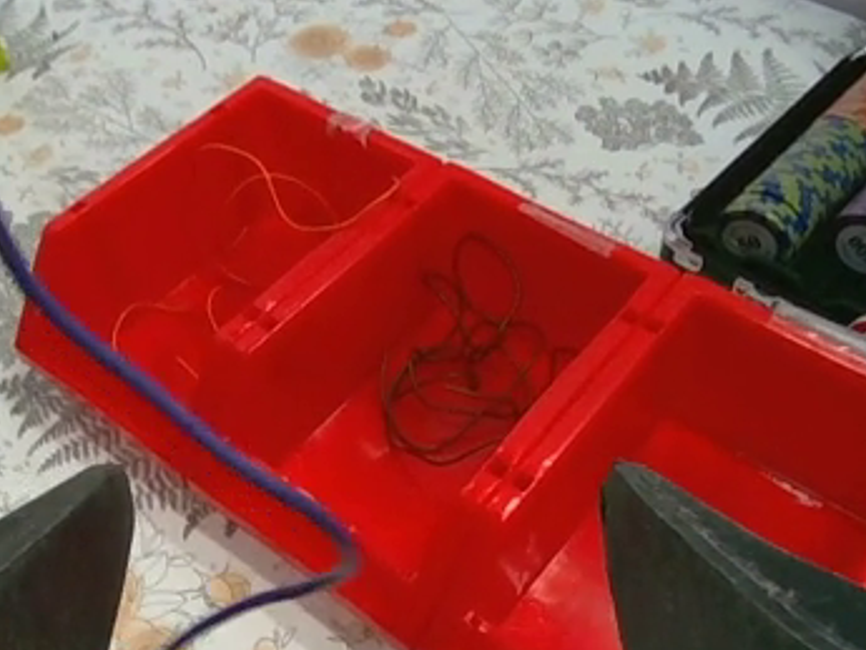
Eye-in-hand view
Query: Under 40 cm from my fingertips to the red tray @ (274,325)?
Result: yes
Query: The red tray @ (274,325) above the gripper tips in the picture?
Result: yes
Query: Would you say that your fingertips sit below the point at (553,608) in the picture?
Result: no
